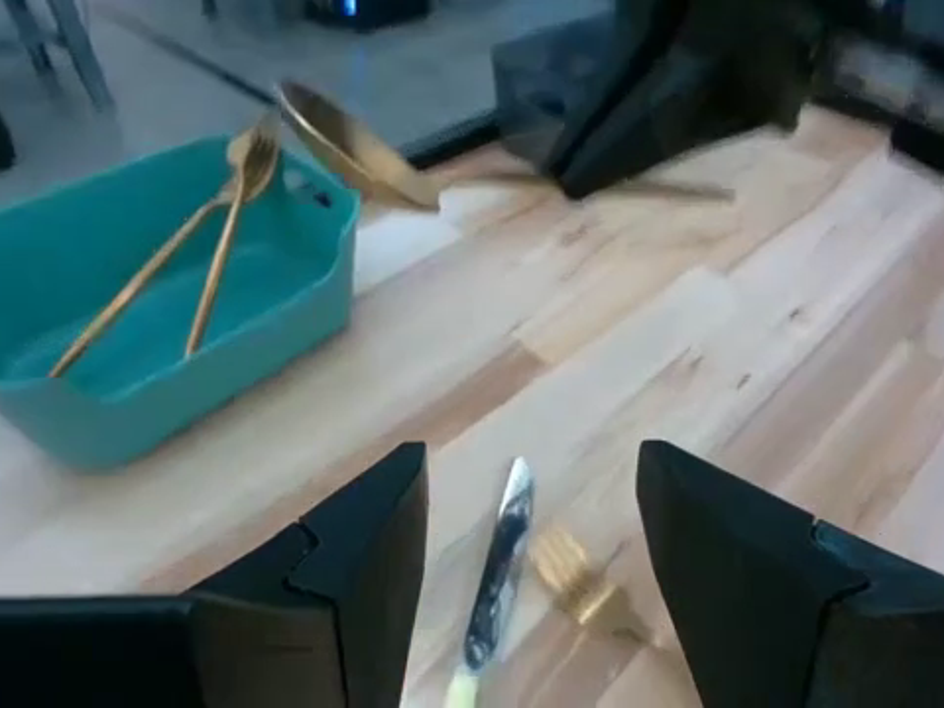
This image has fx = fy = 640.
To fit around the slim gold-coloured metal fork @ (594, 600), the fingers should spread 2.3 centimeters.
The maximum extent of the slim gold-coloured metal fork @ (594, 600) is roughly 5.7 centimeters.
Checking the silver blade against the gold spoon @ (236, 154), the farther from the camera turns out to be the gold spoon.
